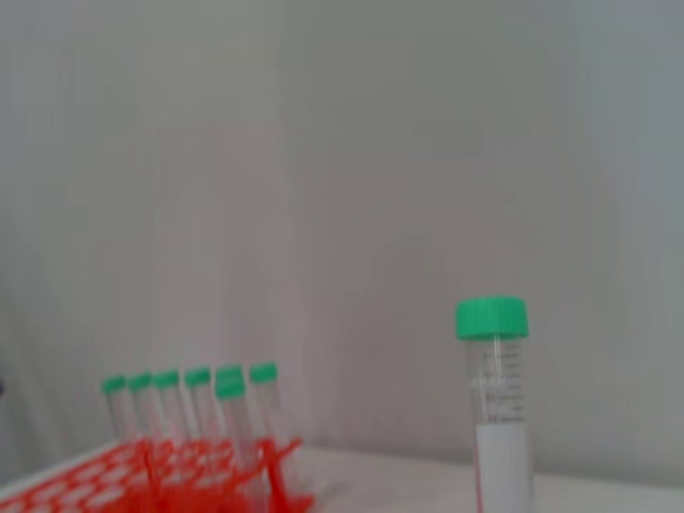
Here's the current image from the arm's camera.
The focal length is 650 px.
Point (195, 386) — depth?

49.3 centimetres

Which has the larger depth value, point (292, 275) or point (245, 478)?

point (292, 275)

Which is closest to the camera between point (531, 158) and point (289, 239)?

point (531, 158)

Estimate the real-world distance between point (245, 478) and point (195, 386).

8.8 centimetres

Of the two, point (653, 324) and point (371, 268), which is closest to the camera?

point (653, 324)

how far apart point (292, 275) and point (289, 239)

3.2 centimetres

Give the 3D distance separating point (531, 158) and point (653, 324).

12.9 centimetres

